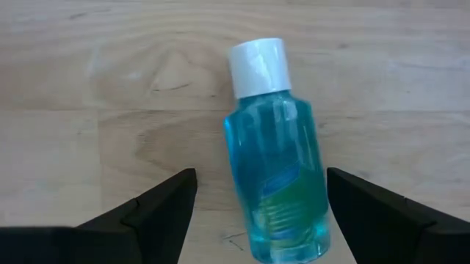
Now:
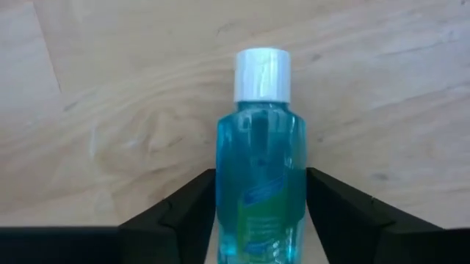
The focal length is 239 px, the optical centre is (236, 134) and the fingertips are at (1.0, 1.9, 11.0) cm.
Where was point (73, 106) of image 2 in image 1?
[81, 17]
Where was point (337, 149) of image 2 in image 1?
[337, 138]
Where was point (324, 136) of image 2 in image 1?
[326, 122]
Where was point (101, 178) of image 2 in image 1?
[92, 103]
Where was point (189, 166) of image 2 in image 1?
[188, 116]
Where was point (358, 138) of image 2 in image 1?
[358, 134]
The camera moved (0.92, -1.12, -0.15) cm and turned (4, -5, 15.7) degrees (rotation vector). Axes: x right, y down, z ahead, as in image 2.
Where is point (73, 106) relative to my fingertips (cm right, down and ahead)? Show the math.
Match in image 1: (81, 17)
Lens distortion: small
Without the rotation = (81, 17) rotated by (-4, 5, -15.7) degrees = (91, 82)
Disparity in y = 82 - 106 = -24 px
Pixels from centre = 82 - 134 = -52 px
Depth = (focal length × move down - pixels from centre × move ahead) / disparity = (239 × (-1.12) - (-52) × (-0.15)) / (-24) = (-267.68 - 7.8) / (-24) = -275.48 / (-24) = 11.5 cm
Right of the camera ≈ -8.0 cm
Down from the camera ≈ -1.4 cm
From the fingertips = (right, down, depth) - fingertips = (-8.0, -1.4, 11.5) - (1.0, 1.9, 11.0) = (-9.0, -3.3, 0.5) cm
Is that point where the fingertips would close? no
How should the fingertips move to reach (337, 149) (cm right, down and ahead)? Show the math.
Match in image 1: (337, 138)
Lens distortion: small
Without the rotation = (337, 138) rotated by (-4, 5, -15.7) degrees = (362, 123)
Disparity in y = 123 - 149 = -26 px
Pixels from centre = 123 - 134 = -11 px
Depth = (focal length × move down - pixels from centre × move ahead) / disparity = (239 × (-1.12) - (-11) × (-0.15)) / (-26) = (-267.68 - 1.65) / (-26) = -269.33 / (-26) = 10.4 cm
Right of the camera = (x - centre x) × depth / focal length = (337 - 236) × 10.4 / 239 = 4.4 cm
Down from the camera = (y - centre y) × depth / focal length = (149 - 134) × 10.4 / 239 = 0.7 cm
From the fingertips = (right, down, depth) - fingertips = (4.4, 0.7, 10.4) - (1.0, 1.9, 11.0) = (3.4, -1.2, -0.6) cm
Is that point where the fingertips would close? maybe
